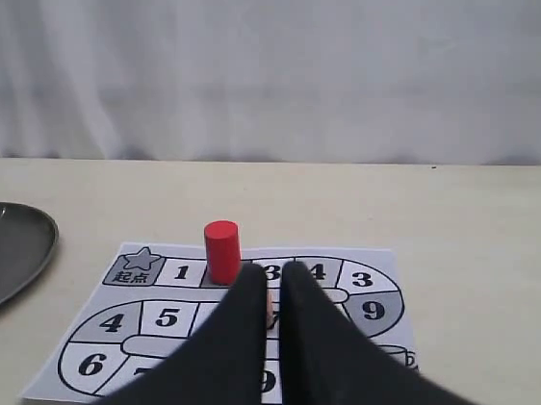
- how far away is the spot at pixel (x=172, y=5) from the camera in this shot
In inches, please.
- 24.7 inches
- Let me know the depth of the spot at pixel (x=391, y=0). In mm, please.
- 598 millimeters
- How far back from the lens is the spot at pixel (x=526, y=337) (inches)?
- 15.9 inches
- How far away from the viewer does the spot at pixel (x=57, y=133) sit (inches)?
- 29.4 inches
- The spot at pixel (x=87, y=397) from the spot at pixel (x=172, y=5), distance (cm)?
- 49.0 centimeters
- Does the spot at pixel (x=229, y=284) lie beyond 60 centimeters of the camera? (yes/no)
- no
